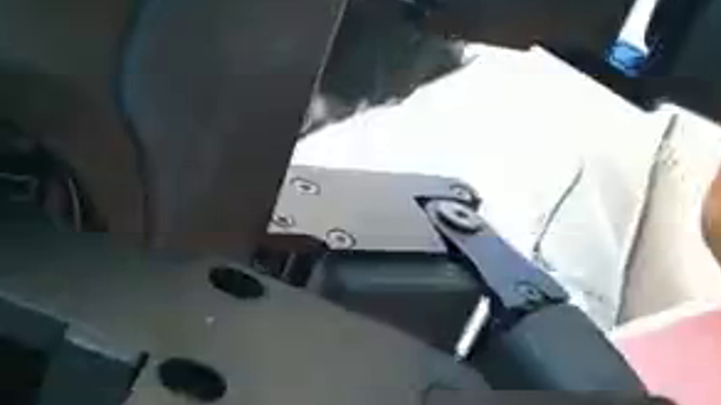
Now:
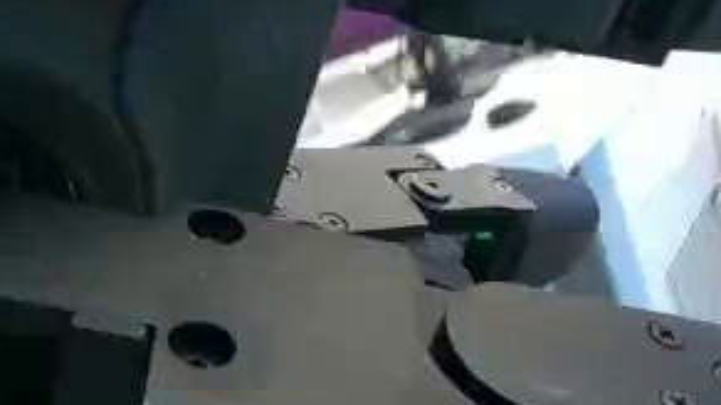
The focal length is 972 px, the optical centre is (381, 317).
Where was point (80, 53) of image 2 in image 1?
on the gripper
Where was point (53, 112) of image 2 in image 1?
on the gripper
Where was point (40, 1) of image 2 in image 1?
on the gripper
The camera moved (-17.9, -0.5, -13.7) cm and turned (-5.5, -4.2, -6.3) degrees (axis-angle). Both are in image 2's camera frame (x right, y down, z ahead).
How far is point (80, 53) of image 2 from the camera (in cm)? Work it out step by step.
Same point in image 1: it moves with the camera, so can't triangulate
Estimated depth ≈ 6.3 cm
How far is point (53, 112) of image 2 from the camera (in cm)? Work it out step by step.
Same point in image 1: it moves with the camera, so can't triangulate
Estimated depth ≈ 6.4 cm
